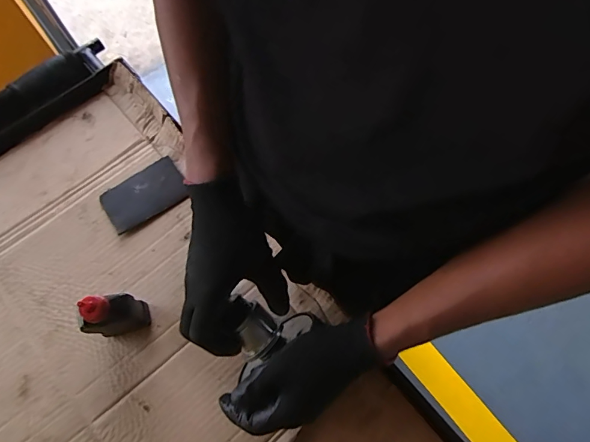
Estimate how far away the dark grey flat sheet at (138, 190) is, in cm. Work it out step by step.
Edge pixels: (108, 217), (181, 174)
Real span ≈ 12.1 cm
Span in the image = √((181 - 108)² + (217 - 174)²) = 85 px
Focal length ≈ 410 px
Depth = focal length · real span / span in the image = 410 · 12.1 / 85 = 58.4 cm
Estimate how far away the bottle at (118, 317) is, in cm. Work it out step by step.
Edge pixels: (79, 319), (150, 313)
Real span ≈ 8.2 cm
Span in the image = √((150 - 79)² + (319 - 313)²) = 71 px
Depth = focal length · real span / span in the image = 410 · 8.2 / 71 = 47.4 cm
